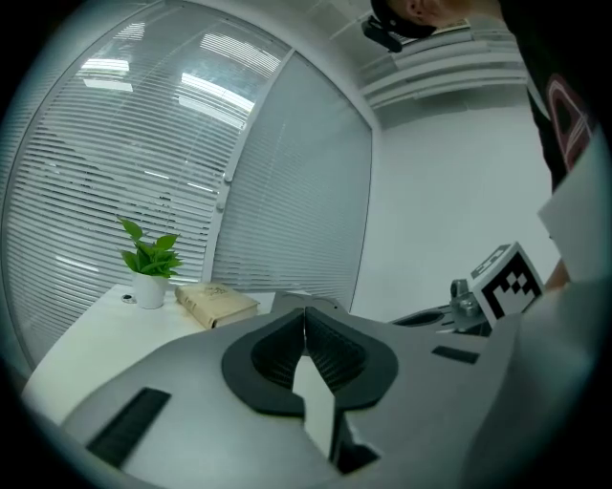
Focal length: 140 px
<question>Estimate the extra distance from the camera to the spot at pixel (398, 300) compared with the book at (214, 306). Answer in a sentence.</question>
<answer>The camera's distance to the spot at pixel (398, 300) is greater than its distance to the book at (214, 306) by 67.6cm.</answer>
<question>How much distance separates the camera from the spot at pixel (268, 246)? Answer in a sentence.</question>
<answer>In camera coordinates, the spot at pixel (268, 246) has a depth of 62.2cm.</answer>
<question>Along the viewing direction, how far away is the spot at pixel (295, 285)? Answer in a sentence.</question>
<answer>Looking through the camera, the spot at pixel (295, 285) is about 73.6cm away.</answer>
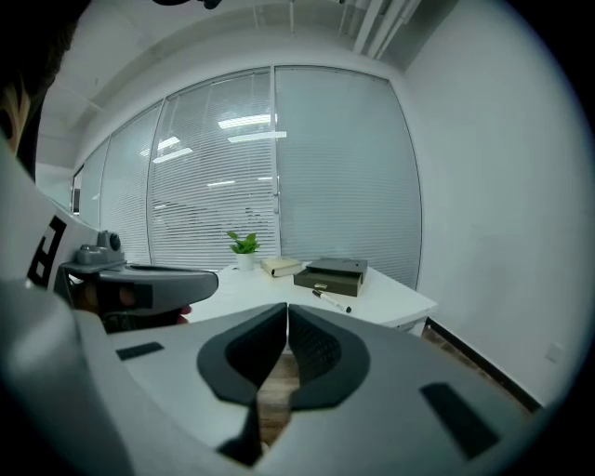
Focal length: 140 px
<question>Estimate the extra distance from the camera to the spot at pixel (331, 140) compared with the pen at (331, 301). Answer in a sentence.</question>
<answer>The camera's distance to the spot at pixel (331, 140) is greater than its distance to the pen at (331, 301) by 43.2cm.</answer>
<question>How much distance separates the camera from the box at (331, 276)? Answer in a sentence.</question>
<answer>In camera coordinates, the box at (331, 276) has a depth of 55.6cm.</answer>
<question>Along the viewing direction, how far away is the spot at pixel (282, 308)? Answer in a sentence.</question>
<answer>Looking through the camera, the spot at pixel (282, 308) is about 10.5cm away.</answer>
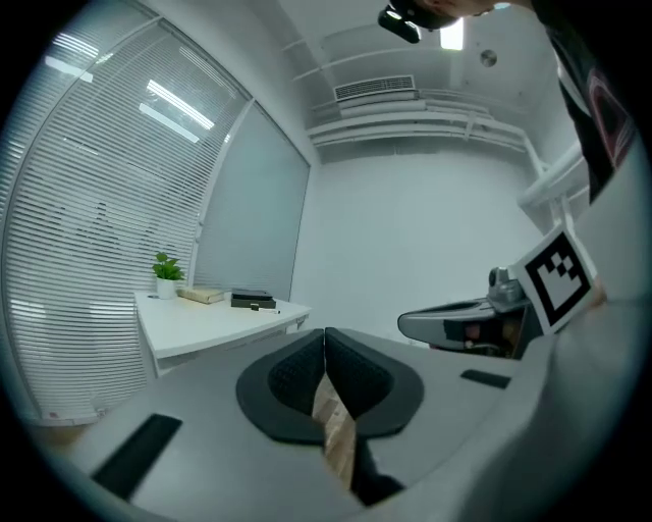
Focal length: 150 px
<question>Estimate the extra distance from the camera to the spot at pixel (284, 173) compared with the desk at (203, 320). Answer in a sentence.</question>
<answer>The camera's distance to the spot at pixel (284, 173) is greater than its distance to the desk at (203, 320) by 99.2cm.</answer>
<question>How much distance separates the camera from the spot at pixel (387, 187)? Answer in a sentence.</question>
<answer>In camera coordinates, the spot at pixel (387, 187) has a depth of 168.5cm.</answer>
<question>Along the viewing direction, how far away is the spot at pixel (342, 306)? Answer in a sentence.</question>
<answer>Looking through the camera, the spot at pixel (342, 306) is about 164.0cm away.</answer>
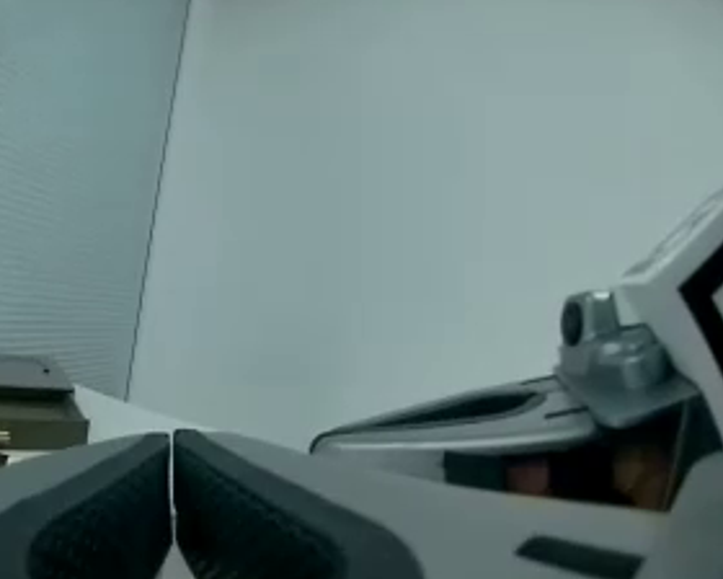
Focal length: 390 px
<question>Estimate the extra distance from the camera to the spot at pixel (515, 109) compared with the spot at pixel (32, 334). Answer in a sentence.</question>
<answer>The camera's distance to the spot at pixel (515, 109) is greater than its distance to the spot at pixel (32, 334) by 76.0cm.</answer>
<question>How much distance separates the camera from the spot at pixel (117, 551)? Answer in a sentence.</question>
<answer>In camera coordinates, the spot at pixel (117, 551) has a depth of 7.1cm.</answer>
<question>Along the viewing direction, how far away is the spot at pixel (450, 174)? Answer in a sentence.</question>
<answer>Looking through the camera, the spot at pixel (450, 174) is about 142.3cm away.</answer>
